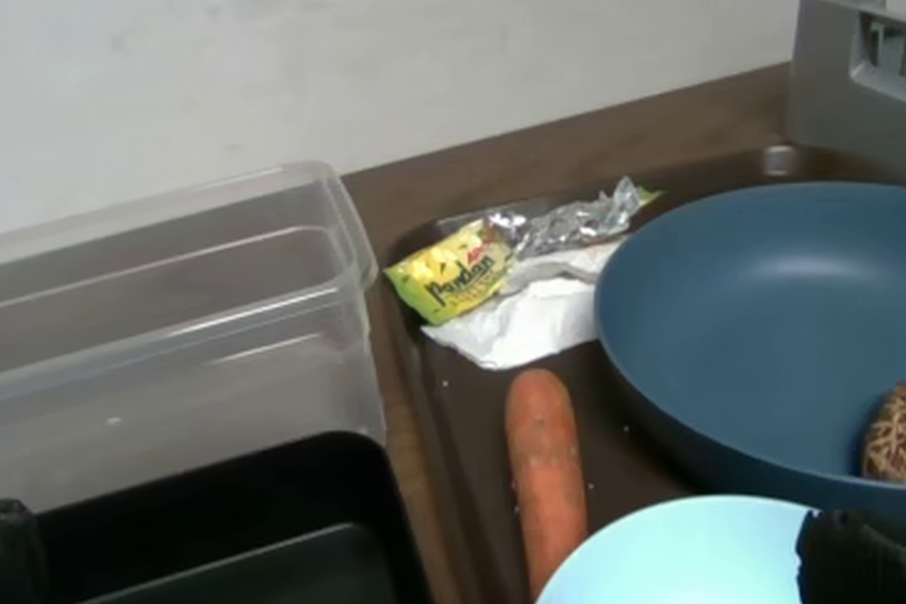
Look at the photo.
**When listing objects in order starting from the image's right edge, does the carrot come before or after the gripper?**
before

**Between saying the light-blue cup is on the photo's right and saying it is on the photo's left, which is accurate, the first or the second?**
the first

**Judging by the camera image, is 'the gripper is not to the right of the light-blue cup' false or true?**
true

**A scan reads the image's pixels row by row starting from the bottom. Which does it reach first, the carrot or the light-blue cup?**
the light-blue cup

